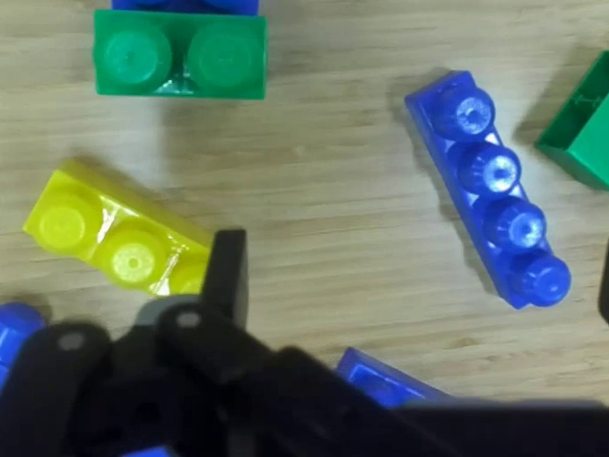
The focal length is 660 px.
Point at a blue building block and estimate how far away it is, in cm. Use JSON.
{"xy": [452, 107], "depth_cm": 30.6}
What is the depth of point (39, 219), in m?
0.277
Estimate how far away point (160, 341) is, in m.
0.111
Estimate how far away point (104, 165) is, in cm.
32.0
